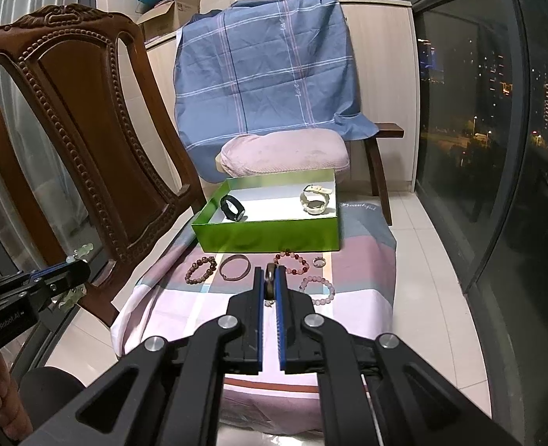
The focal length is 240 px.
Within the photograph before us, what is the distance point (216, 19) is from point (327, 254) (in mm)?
1271

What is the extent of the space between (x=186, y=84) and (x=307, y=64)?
2.104 feet

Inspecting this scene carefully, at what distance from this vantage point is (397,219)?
44.70 inches

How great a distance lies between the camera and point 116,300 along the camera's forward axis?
14.16 inches

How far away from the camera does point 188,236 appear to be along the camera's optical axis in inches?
19.79

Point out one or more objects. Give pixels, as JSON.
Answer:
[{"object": "thin bangle", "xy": [234, 268]}]

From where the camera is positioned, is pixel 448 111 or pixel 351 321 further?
pixel 448 111

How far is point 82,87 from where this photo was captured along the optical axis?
27.3cm

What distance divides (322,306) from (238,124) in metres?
1.028

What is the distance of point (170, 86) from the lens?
46.85 inches

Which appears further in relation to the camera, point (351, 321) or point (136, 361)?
point (351, 321)

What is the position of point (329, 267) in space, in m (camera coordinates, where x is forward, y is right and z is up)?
(0.395, 0.094, -0.075)

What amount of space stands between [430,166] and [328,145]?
783 millimetres

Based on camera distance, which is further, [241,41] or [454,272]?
[241,41]

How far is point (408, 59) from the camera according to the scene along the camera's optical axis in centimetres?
86.7

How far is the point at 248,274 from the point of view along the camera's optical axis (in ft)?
1.368

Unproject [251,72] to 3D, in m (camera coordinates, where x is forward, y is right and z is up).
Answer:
(1.035, -0.113, 0.749)

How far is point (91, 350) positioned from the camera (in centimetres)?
68.9
